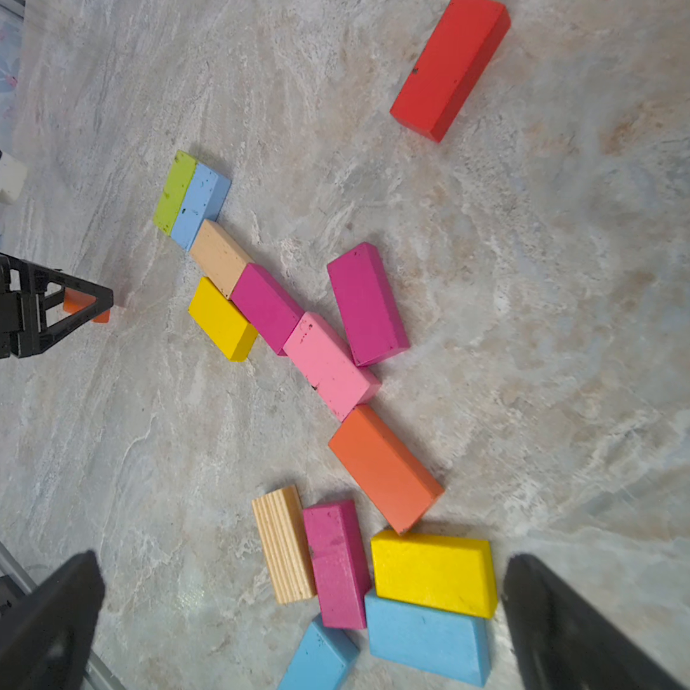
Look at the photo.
Q: Which side of the fingers is the light blue block at column 432, row 640 on, and how far over?
A: My estimate is 2.3 in right.
Q: Is the red block at column 474, row 21 sitting left or right of the fingertips?
A: Going by the photo, right.
Q: How far must the jaws travel forward to reach the level of the red block at column 474, row 21?
A: About 7.7 in, forward only.
